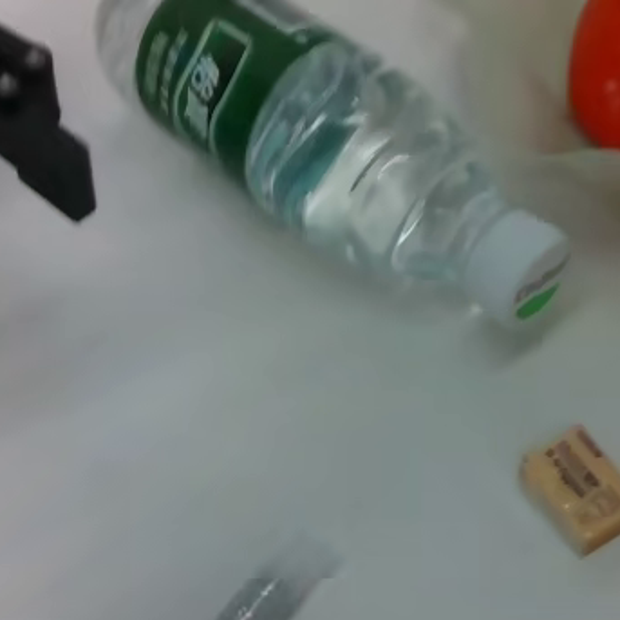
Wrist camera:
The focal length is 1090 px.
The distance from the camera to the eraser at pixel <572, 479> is 12 inches.
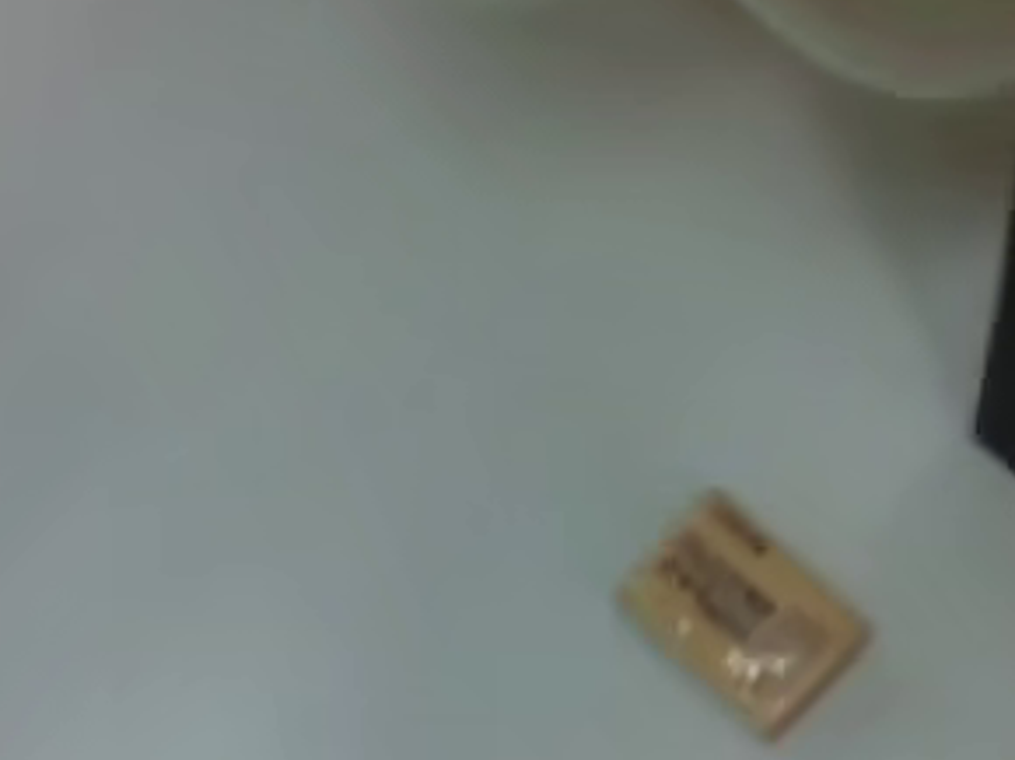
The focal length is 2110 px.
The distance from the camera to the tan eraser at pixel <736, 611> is 12 inches.
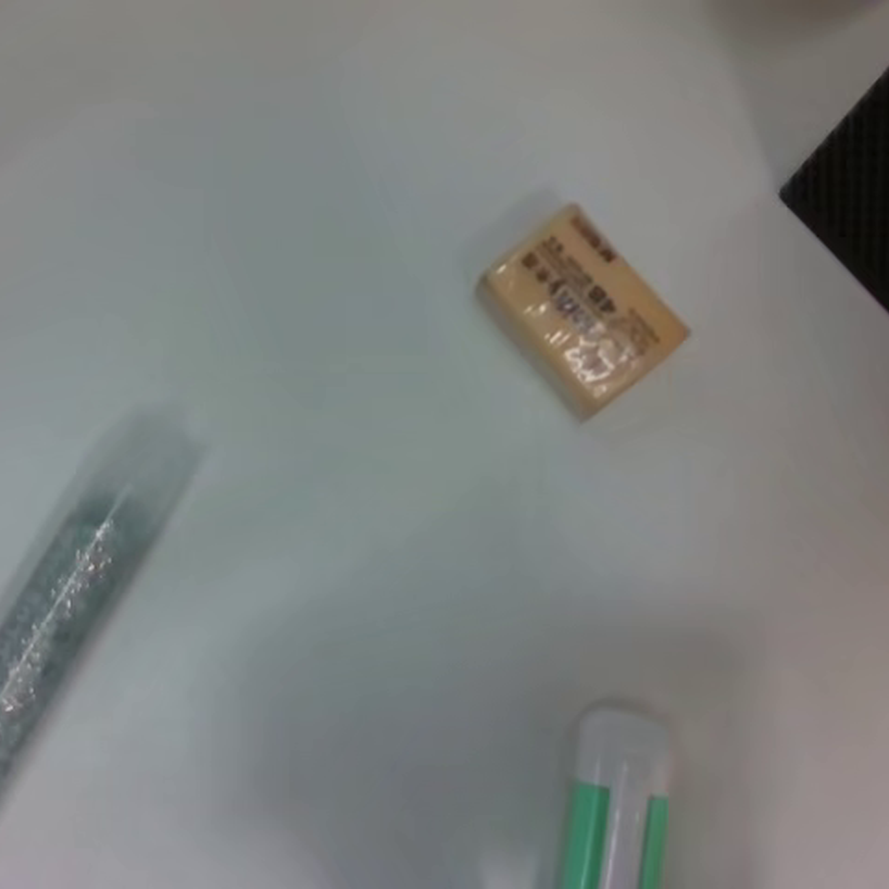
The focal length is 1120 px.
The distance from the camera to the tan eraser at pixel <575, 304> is 8 inches.
